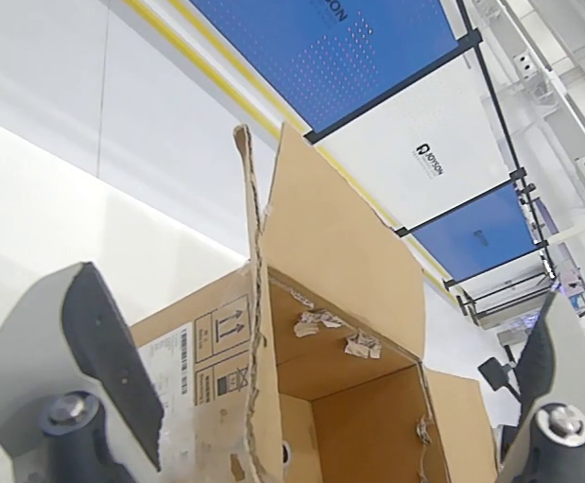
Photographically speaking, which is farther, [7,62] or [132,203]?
[7,62]

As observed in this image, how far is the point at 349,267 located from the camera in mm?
410

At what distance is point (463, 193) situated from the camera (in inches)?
134.87

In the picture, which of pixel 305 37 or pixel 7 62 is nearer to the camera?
pixel 7 62

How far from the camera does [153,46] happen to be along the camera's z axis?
186.5 centimetres

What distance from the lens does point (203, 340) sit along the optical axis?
0.300 m

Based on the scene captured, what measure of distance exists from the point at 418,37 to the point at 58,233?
90.20 inches

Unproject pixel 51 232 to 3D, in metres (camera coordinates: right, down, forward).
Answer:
(-0.199, -0.007, 0.383)

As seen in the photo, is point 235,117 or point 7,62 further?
point 235,117

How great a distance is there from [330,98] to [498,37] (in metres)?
5.210

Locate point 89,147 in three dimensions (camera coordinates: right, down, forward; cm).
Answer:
(-57.3, -26.4, 132.7)

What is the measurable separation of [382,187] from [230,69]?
1.442 metres

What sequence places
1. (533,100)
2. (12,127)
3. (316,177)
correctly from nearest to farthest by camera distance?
(316,177), (12,127), (533,100)

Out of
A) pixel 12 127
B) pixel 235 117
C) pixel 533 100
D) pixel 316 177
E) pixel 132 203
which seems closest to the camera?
pixel 316 177

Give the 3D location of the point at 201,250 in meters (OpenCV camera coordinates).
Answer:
(-0.105, 0.011, 0.536)

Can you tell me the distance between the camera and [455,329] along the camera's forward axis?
4577 mm

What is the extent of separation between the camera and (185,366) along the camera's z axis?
0.299 m

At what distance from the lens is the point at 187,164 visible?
169.0cm

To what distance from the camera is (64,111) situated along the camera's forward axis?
1.316m

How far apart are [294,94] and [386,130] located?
2.167ft

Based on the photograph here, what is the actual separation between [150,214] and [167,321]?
0.630ft

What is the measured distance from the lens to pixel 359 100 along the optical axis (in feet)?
8.398

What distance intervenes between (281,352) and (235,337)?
15.7cm
